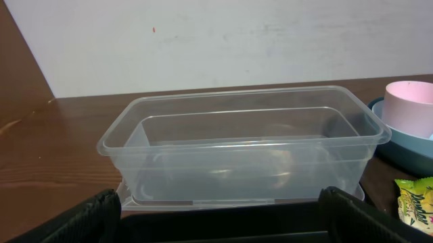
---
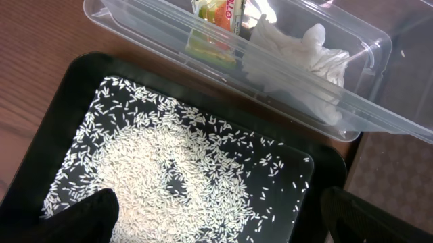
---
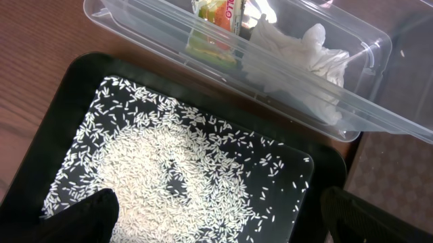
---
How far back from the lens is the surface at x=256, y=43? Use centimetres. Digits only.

22.9

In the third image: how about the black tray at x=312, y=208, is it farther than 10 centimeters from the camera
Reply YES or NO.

YES

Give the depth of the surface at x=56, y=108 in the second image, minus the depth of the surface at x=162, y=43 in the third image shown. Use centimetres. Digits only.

-3.7

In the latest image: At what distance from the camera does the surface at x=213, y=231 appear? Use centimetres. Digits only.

22.5

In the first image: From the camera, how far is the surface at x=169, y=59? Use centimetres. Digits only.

57.8

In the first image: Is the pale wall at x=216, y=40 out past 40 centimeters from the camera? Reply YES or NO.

YES

